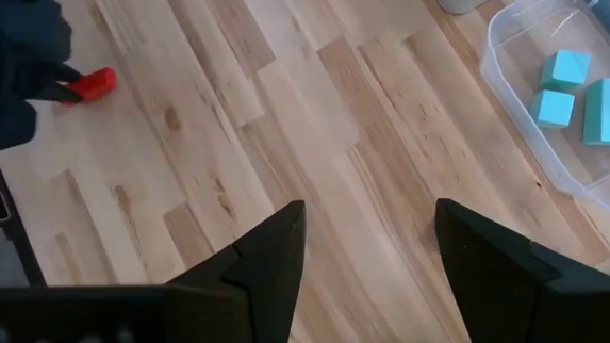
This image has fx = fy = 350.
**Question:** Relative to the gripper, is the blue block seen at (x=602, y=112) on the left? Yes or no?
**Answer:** No

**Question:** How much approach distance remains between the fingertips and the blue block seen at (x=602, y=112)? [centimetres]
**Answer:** 22.4 cm

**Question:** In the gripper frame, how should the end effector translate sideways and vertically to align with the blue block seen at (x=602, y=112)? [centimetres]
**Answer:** 23.7 cm to the right, then 2.1 cm down

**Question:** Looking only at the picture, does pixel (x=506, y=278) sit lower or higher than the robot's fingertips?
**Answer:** Lower

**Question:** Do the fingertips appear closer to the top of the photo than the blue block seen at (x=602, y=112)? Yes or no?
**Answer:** No

